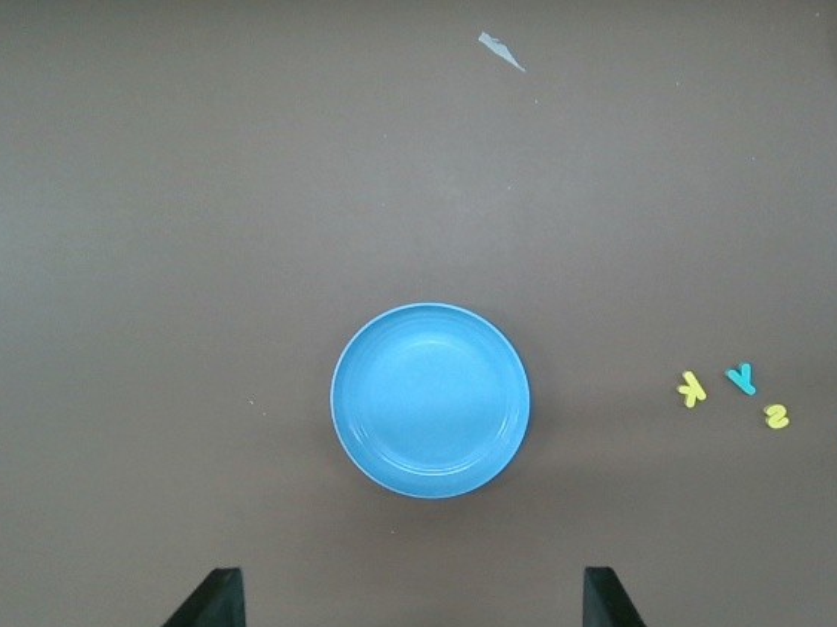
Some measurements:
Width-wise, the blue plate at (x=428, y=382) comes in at 19.5 centimeters.
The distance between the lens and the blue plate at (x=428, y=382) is 58.8 centimeters.
